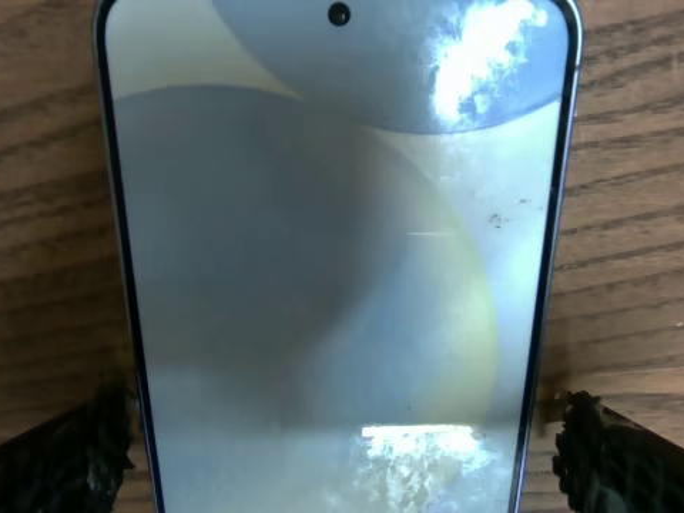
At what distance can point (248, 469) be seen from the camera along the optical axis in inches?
3.76

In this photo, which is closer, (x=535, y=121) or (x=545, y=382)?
(x=535, y=121)

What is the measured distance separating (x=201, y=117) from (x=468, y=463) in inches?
3.32

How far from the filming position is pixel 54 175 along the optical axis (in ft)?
0.28

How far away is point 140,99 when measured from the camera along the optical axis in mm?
75

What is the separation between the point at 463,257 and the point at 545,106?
0.03 metres

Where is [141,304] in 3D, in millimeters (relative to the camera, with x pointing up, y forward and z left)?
(-9, 86, 37)

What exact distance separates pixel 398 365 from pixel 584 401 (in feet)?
0.12

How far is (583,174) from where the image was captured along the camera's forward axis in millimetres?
86

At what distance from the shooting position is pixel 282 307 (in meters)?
0.09

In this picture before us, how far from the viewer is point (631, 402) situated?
0.10 m

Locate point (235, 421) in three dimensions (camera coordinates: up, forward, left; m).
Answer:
(-0.033, 0.093, 0.021)

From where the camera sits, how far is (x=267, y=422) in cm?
9.3

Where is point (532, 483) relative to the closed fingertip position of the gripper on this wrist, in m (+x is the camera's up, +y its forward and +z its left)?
(-0.019, 0.010, -0.043)

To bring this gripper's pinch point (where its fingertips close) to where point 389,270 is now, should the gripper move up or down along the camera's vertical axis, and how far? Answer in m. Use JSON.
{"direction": "up", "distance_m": 0.031}

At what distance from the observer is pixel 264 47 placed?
0.239ft

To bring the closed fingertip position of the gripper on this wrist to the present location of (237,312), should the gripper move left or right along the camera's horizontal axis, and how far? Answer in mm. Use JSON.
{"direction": "left", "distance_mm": 20}

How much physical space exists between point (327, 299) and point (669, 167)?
0.07 meters

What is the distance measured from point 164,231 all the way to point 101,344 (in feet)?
0.10

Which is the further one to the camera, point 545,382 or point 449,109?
point 545,382

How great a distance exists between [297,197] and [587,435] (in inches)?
2.80

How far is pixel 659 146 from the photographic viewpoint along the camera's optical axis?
85 mm

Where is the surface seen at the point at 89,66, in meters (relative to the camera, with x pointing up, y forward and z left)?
(0.033, 0.079, 0.043)

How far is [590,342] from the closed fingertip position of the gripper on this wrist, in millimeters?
54
